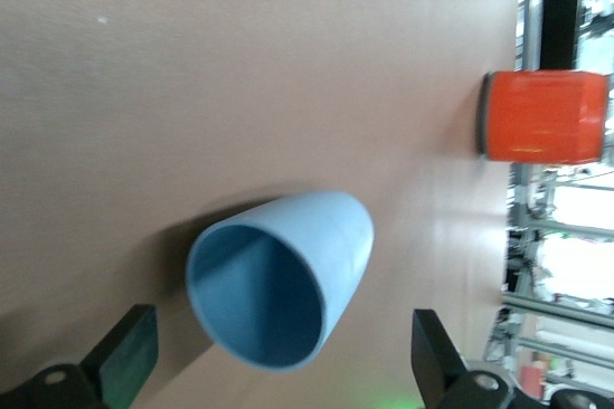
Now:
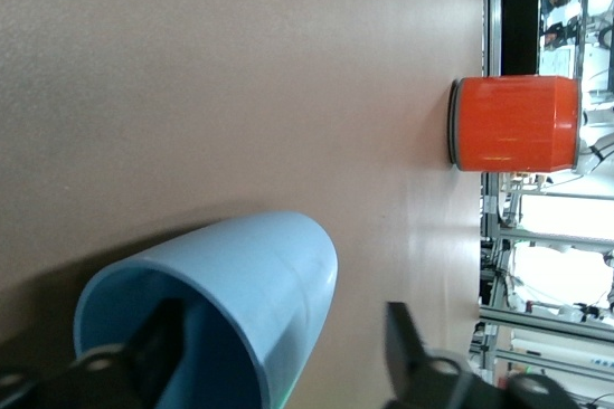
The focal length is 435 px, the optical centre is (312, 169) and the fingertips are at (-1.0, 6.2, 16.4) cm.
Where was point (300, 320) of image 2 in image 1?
[347, 270]
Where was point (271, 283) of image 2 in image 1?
[328, 240]
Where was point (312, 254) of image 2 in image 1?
[355, 224]
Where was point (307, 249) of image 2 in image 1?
[352, 219]
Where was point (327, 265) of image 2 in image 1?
[365, 234]
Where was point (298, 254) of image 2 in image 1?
[345, 222]
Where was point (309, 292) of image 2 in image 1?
[353, 250]
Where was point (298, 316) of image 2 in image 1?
[345, 267]
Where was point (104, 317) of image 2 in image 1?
[207, 262]
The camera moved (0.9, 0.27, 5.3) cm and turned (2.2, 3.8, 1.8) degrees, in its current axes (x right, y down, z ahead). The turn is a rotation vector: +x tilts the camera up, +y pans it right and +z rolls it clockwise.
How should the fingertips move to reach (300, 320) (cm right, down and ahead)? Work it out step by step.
Same point in image 1: (347, 270)
Lens distortion: small
Corrected for the turn = (347, 270) rotated by (-2.2, -3.8, -1.8) degrees = (322, 287)
Shift in y = 287 - 320 = -33 px
Pixels from centre = 287 - 169 = 118 px
Depth = (focal length × move down - pixels from centre × move ahead) / shift = (435 × 0.27 - 118 × 5.3) / (-33) = (117.45 - 625.4) / (-33) = -507.95 / (-33) = 15.4 cm
Right of the camera = (x - centre x) × depth / focal length = (300 - 312) × 15.4 / 435 = -0.4 cm
Down from the camera = (y - centre y) × depth / focal length = (320 - 169) × 15.4 / 435 = 5.3 cm
Offset = (right, down, depth) - fingertips = (-0.4, 5.3, 15.4) - (-1.0, 6.2, 16.4) = (0.6, -0.9, -1.0) cm
Would the fingertips close on that exact spot? yes
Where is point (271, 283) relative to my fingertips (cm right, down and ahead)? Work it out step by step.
Same point in image 1: (328, 240)
Lens distortion: small
Corrected for the turn = (328, 240) rotated by (-2.2, -3.8, -1.8) degrees = (302, 257)
Shift in x = 302 - 271 = 31 px
Pixels from centre = 302 - 312 = -10 px
Depth = (focal length × move right - pixels from centre × move ahead) / shift = (435 × 0.9 - (-10) × 5.3) / 31 = (391.5 - (-53)) / 31 = 444.5 / 31 = 14.3 cm
Right of the camera = (x - centre x) × depth / focal length = (271 - 312) × 14.3 / 435 = -1.3 cm
Down from the camera = (y - centre y) × depth / focal length = (283 - 169) × 14.3 / 435 = 3.7 cm
Offset = (right, down, depth) - fingertips = (-1.3, 3.7, 14.3) - (-1.0, 6.2, 16.4) = (-0.3, -2.5, -2.1) cm
Would the fingertips close on that exact spot? no
